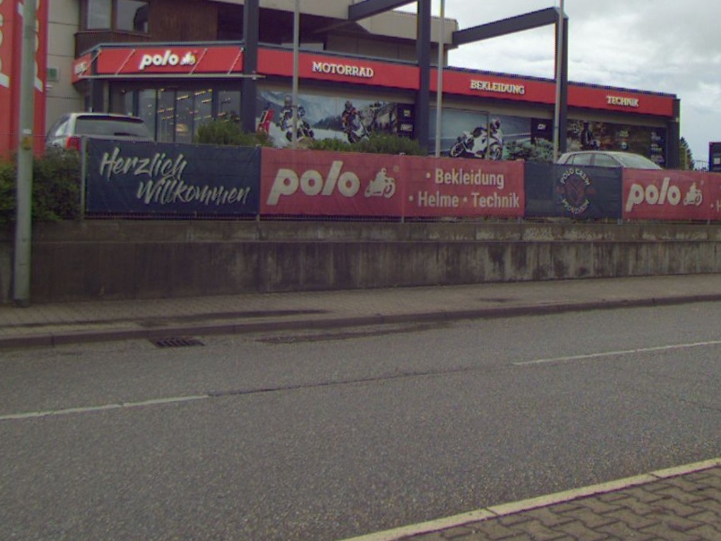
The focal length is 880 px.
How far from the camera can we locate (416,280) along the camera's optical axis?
46.2 ft

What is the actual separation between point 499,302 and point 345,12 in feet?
91.9

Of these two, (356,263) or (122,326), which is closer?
(122,326)

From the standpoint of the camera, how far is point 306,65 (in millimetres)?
30879

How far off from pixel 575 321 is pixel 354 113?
903 inches

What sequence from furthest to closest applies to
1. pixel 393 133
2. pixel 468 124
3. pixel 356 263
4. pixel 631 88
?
pixel 631 88 > pixel 468 124 > pixel 393 133 > pixel 356 263

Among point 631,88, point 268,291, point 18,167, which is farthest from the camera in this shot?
point 631,88

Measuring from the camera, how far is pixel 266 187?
1304 centimetres

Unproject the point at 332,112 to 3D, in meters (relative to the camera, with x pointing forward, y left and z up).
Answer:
(32.20, 1.05, 5.59)

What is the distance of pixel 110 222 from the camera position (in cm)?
1187

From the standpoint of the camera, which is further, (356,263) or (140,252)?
(356,263)

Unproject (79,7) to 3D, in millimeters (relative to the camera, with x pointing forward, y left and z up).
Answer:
(33739, 10948, 9788)

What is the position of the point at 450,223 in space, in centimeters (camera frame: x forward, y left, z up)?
(1471, -150, 75)

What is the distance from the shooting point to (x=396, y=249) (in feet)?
46.3

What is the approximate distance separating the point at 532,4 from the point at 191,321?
31.5 meters

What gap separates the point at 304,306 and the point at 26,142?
450cm

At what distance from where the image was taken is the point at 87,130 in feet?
46.4

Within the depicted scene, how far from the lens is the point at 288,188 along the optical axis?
521 inches

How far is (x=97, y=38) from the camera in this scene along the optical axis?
30915 mm

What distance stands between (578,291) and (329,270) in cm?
382

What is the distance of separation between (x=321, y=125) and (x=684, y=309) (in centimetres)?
2137

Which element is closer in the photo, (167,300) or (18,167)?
(18,167)

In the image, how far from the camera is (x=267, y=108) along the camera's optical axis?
96.5ft
